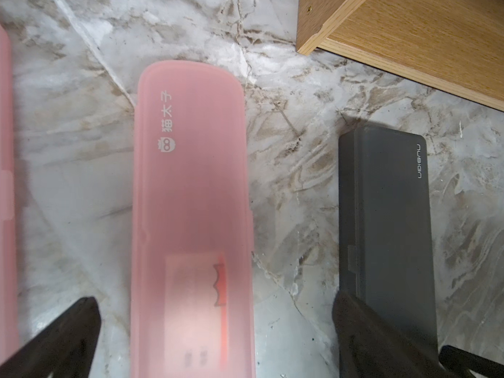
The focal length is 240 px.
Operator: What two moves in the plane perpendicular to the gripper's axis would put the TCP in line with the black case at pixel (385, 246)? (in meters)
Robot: 0.126 m right and 0.041 m down
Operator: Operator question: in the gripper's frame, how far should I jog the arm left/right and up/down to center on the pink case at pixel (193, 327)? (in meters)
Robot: 0.014 m left and 0.055 m down
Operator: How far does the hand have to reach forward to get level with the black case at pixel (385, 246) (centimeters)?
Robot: around 7.5 cm
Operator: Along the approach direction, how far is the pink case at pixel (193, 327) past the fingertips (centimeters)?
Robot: around 2.7 cm
